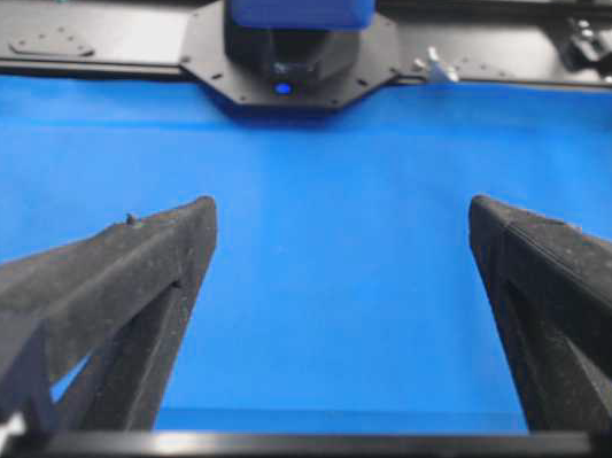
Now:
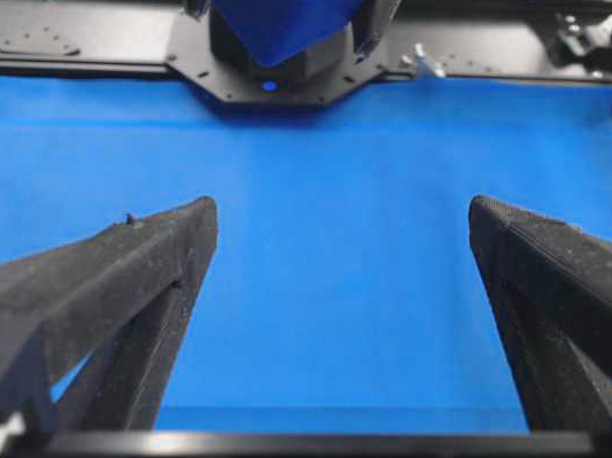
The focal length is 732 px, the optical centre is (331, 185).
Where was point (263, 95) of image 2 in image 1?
[277, 98]
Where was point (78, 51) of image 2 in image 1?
[93, 52]
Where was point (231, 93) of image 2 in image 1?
[245, 95]
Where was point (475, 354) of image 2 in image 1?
[488, 358]
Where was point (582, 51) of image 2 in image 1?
[596, 56]
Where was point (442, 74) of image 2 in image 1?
[455, 77]
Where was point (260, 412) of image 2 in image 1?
[272, 414]
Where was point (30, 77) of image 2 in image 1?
[45, 77]
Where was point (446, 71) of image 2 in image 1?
[459, 75]
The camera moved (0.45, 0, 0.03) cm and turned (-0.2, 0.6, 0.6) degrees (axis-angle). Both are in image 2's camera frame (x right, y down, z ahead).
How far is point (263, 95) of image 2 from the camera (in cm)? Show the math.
Match in image 1: (277, 98)
Lens distortion: small
Without the rotation = (277, 98) rotated by (0.2, -0.6, -0.6) degrees = (268, 96)
Shift in x = 268 - 263 = 5 px, too small to triangulate
Depth by eye ≈ 62.0 cm
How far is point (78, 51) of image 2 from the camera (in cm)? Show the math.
Match in image 1: (93, 52)
Lens distortion: small
Without the rotation = (93, 52) rotated by (0.2, -0.6, -0.6) degrees = (83, 51)
Shift in x = 83 - 78 = 5 px, too small to triangulate
Depth by eye ≈ 69.2 cm
